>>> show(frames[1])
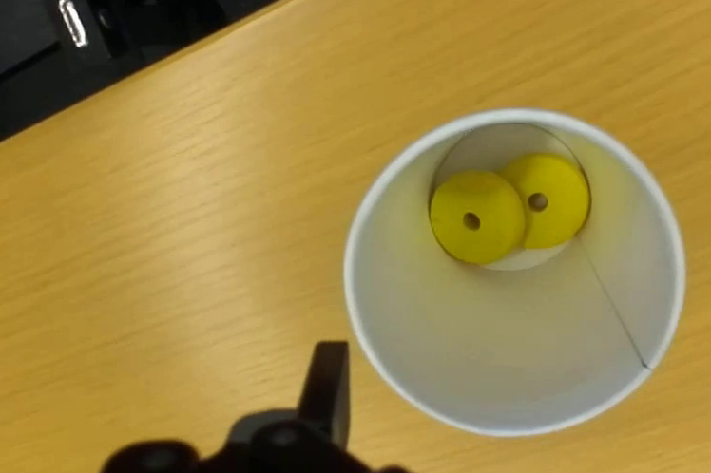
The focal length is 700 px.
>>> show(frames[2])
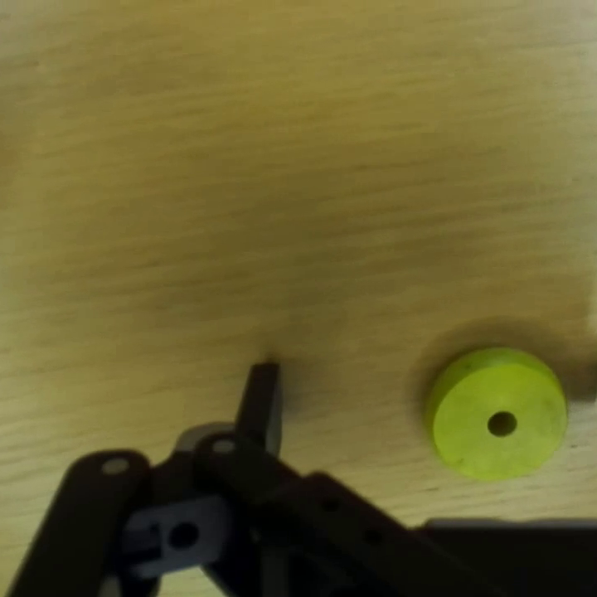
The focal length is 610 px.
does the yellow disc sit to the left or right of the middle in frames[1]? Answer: right
